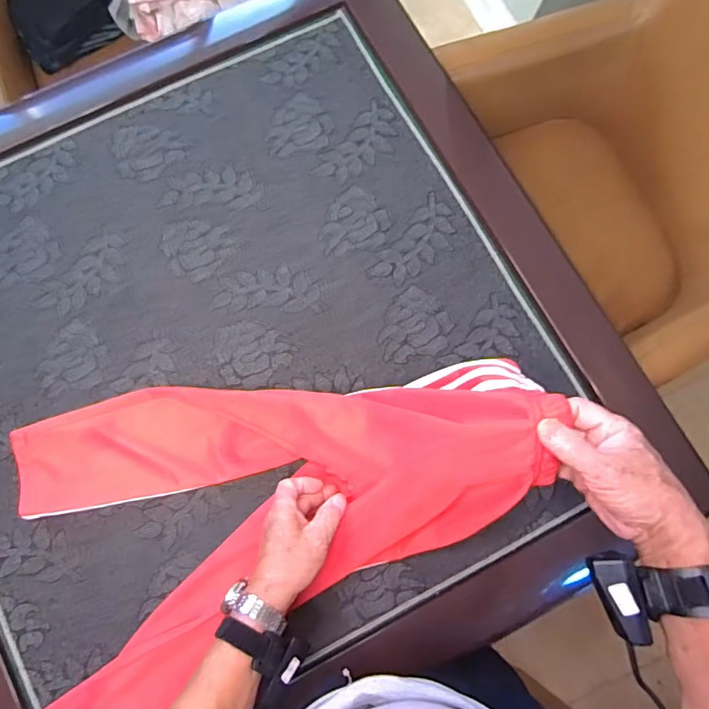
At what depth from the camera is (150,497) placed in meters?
0.574

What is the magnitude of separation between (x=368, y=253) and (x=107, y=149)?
1.334ft

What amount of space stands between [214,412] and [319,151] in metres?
0.406

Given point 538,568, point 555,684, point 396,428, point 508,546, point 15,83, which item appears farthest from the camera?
point 555,684

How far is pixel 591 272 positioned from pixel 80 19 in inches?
47.81

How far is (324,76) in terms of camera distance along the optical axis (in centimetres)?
77.2

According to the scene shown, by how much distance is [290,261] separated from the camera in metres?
0.688

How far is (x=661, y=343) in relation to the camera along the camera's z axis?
2.958ft

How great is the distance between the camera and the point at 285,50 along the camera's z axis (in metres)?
0.779

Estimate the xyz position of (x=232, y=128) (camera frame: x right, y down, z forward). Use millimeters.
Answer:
(-183, -323, 731)

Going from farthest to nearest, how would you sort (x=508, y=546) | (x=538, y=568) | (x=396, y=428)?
(x=538, y=568)
(x=508, y=546)
(x=396, y=428)

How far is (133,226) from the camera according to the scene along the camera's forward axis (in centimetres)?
67.5

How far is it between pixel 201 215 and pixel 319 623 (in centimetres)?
55.8

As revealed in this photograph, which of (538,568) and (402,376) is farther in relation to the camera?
(538,568)

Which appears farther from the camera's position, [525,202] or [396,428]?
[525,202]

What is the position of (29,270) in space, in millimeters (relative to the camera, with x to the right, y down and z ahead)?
(-450, -113, 638)

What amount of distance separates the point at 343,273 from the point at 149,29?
2.508ft

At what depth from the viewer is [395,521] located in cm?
54.4

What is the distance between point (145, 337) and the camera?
635 mm

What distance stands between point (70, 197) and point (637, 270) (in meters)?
1.065

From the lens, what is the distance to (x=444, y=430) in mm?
512

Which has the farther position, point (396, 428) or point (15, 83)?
point (15, 83)

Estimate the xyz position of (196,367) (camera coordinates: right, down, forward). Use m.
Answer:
(-0.214, 0.020, 0.634)
